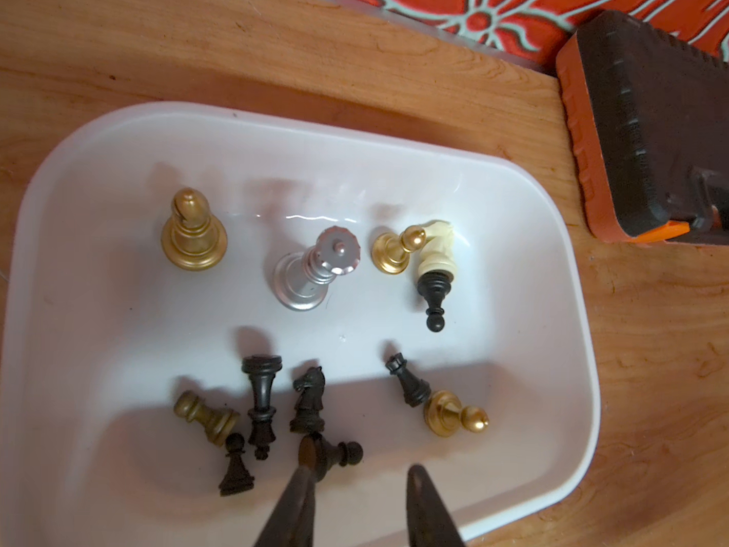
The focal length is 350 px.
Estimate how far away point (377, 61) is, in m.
0.254
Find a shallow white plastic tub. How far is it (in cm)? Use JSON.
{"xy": [125, 330], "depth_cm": 15.8}
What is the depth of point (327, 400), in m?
0.189
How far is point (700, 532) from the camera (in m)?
0.299
